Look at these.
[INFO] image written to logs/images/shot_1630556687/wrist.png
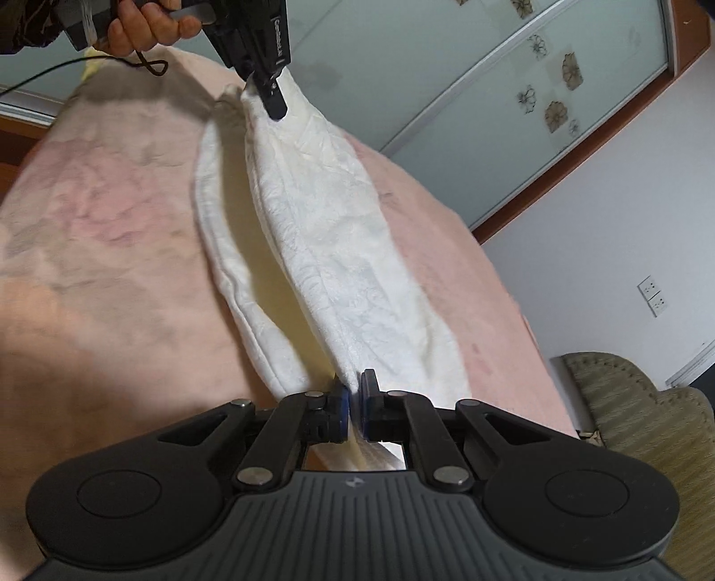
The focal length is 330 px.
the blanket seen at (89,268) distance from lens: 0.128 metres
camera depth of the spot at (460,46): 0.792 metres
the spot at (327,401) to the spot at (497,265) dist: 1.755 metres
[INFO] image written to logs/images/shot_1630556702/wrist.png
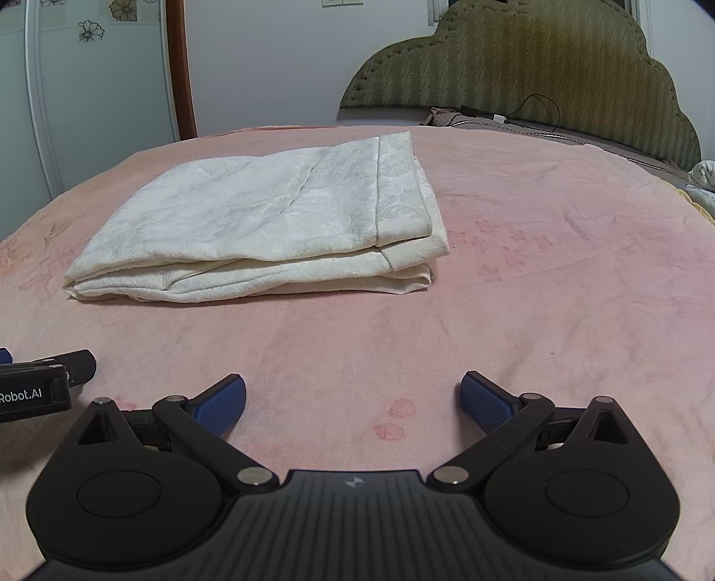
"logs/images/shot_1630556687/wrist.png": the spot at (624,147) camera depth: 1.208 metres
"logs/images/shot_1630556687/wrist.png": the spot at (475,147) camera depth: 1.218 metres
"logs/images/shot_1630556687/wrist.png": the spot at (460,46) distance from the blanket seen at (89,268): 1.126 metres
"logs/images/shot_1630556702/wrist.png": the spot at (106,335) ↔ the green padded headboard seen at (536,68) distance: 1.638 metres
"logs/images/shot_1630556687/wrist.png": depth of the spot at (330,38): 0.695 metres
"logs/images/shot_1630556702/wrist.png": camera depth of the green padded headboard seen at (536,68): 1.030 metres
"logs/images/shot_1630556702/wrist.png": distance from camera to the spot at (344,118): 1.342 metres
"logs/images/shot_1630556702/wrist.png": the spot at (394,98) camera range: 1.231 metres
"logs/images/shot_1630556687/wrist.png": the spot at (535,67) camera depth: 0.905 metres
